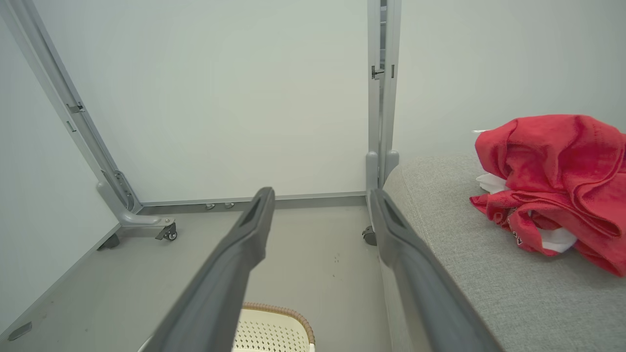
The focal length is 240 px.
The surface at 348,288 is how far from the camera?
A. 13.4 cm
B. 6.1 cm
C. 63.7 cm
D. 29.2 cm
C.
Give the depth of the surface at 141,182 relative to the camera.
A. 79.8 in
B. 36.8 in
B.
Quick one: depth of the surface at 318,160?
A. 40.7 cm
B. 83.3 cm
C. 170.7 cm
B.
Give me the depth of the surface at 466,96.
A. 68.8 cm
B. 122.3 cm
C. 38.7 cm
A.
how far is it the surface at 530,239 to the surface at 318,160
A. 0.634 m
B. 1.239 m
A.
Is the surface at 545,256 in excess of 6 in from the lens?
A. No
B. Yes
B.
